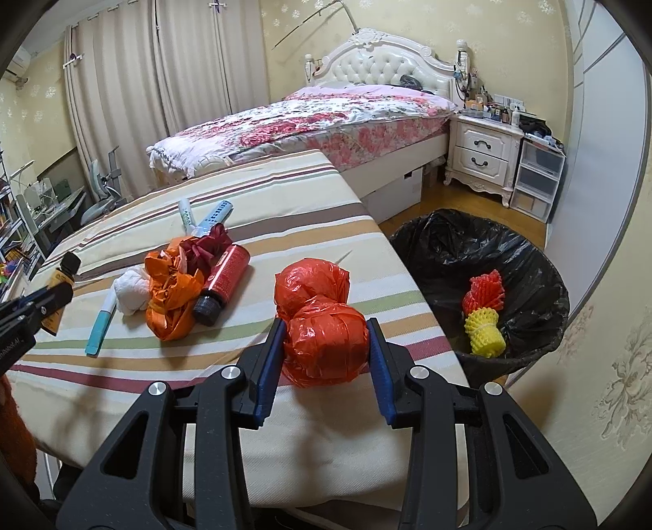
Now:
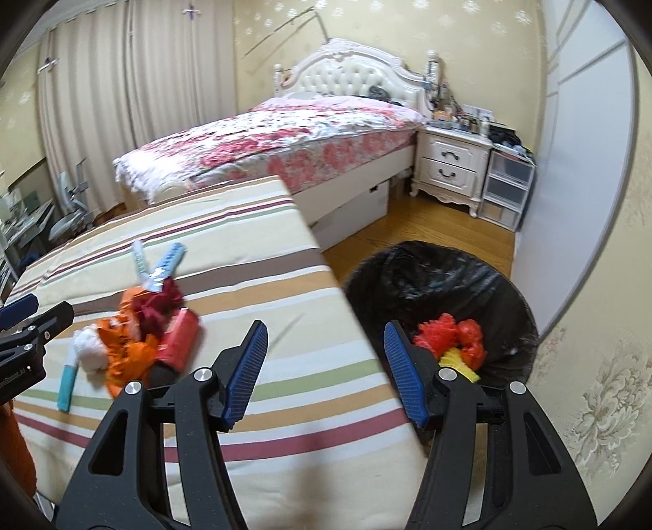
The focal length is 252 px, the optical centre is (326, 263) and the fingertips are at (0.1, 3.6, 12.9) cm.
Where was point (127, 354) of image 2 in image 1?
[174, 282]
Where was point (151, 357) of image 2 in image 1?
[197, 288]
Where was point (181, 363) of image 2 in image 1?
[228, 295]
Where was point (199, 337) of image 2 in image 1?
[248, 274]
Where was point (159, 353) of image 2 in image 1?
[206, 283]
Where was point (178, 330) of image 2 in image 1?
[228, 263]
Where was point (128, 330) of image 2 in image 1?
[177, 262]
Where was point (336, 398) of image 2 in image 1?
[384, 322]
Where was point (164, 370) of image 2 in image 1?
[210, 299]
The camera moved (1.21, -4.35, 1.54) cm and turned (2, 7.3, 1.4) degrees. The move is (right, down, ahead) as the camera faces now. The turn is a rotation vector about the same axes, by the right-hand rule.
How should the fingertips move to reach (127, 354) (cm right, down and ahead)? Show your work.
Match in image 1: (174, 282)
Lens distortion: too large to triangulate
Depth by eye ≈ 12.8 cm
Right of the camera ≈ -14.2 cm
Down from the camera ≈ 6.5 cm
From the fingertips = (right, down, depth) - fingertips = (-14.2, 6.5, 12.8) - (0.1, 3.6, 12.9) = (-14.3, 2.9, -0.1) cm
Between the fingers? no
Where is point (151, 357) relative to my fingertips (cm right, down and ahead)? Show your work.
Match in image 1: (197, 288)
Lens distortion: too large to triangulate
Depth by eye ≈ 14.6 cm
Right of the camera ≈ -13.2 cm
Down from the camera ≈ 7.1 cm
From the fingertips = (right, down, depth) - fingertips = (-13.2, 7.1, 14.6) - (0.1, 3.6, 12.9) = (-13.3, 3.5, 1.7) cm
Between the fingers? no
